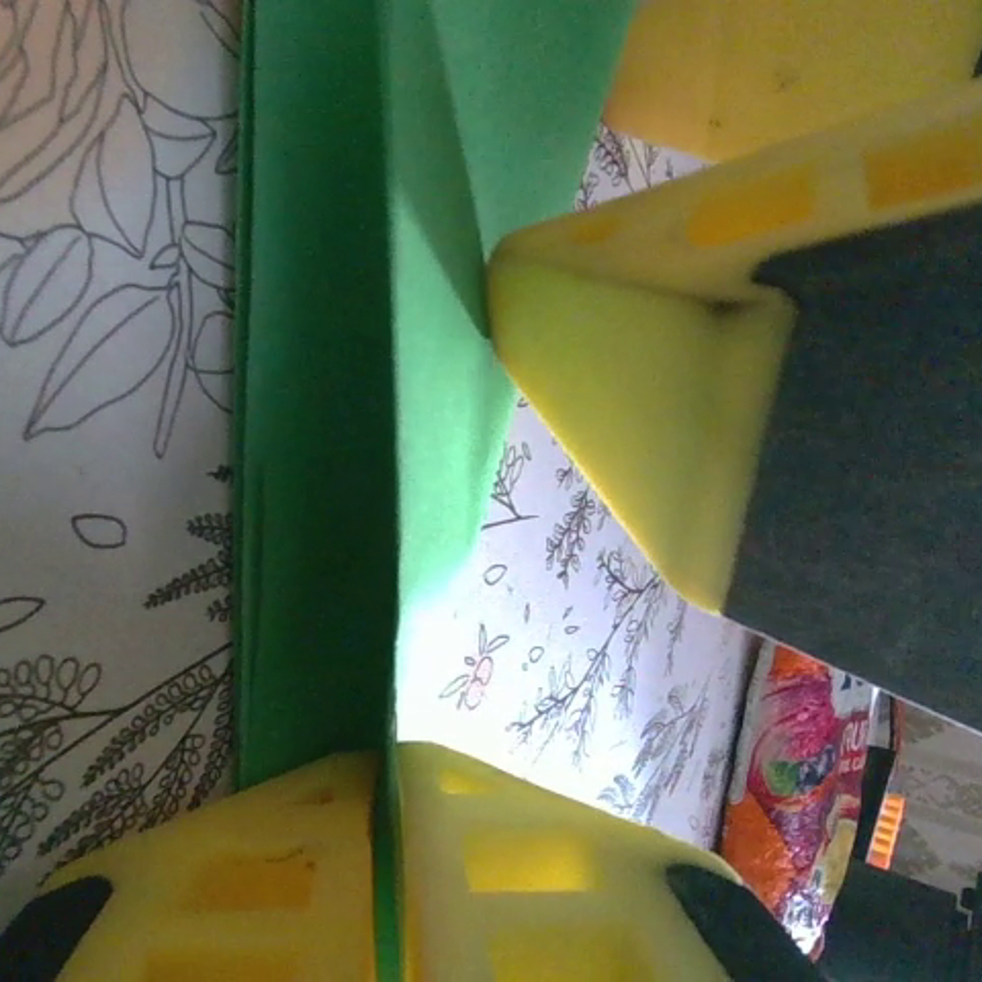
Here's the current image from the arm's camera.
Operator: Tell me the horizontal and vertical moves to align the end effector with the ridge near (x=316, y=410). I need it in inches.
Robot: 0.3 inches left, 1.7 inches up.
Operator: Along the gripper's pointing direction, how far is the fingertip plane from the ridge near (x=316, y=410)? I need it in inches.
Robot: About 0.4 inches.
